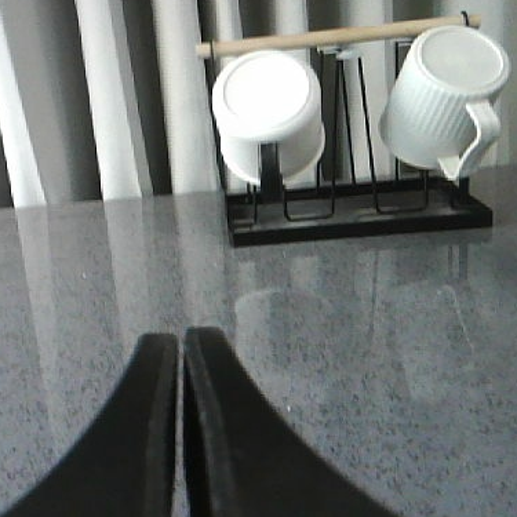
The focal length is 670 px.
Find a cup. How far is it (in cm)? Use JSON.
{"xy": [440, 124], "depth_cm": 53.4}
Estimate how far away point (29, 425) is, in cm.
36.9
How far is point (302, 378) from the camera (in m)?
0.382
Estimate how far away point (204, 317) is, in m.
0.468
